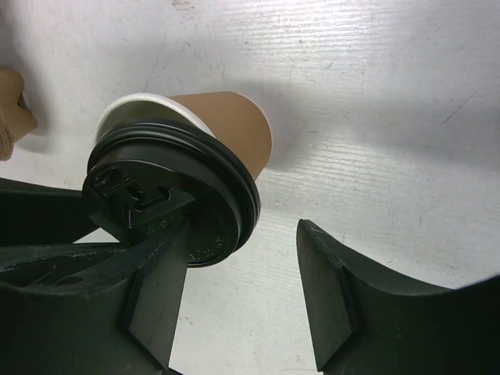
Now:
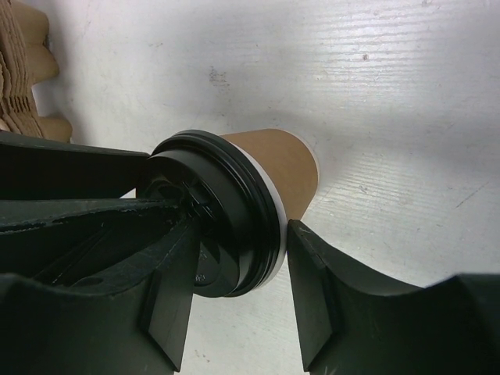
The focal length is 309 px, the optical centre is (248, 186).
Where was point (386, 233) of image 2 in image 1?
[369, 162]
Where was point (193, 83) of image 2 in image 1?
[153, 10]
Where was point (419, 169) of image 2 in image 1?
[403, 83]
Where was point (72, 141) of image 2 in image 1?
[25, 96]
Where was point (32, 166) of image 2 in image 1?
out of view
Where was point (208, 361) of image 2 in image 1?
[191, 323]
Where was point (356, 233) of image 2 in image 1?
[338, 164]
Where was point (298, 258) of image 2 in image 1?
on the gripper
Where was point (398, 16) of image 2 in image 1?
out of view
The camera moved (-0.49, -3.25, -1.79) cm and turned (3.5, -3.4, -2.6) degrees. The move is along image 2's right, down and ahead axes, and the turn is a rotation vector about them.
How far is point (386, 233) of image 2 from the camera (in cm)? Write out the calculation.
Match in image 1: (369, 162)
Lens distortion: small
Corrected for the turn = (369, 162) rotated by (-3.5, 3.4, 2.6) degrees = (391, 187)
Disparity in y = 187 - 233 = -46 px
Pixels from centre = 187 - 186 = 1 px
Depth = (focal length * move down - pixels from centre * move ahead) / disparity = (309 * (-3.25) - 1 * (-1.79)) / (-46) = (-1004.25 - (-1.79)) / (-46) = -1002.46 / (-46) = 21.8 cm
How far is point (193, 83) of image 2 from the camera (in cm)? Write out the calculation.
Match in image 1: (153, 10)
Lens distortion: small
Corrected for the turn = (153, 10) rotated by (-3.5, 3.4, 2.6) degrees = (183, 33)
Disparity in y = 33 - 83 = -50 px
Pixels from centre = 33 - 186 = -153 px
Depth = (focal length * move down - pixels from centre * move ahead) / disparity = (309 * (-3.25) - (-153) * (-1.79)) / (-50) = (-1004.25 - 273.87) / (-50) = -1278.12 / (-50) = 25.6 cm
